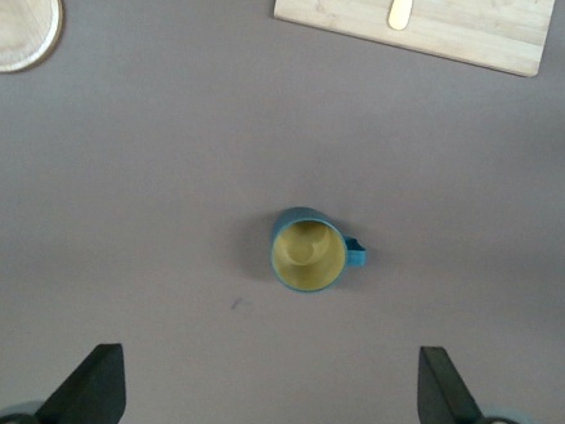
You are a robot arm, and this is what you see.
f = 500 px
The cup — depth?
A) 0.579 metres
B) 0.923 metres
A
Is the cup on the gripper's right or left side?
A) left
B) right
B
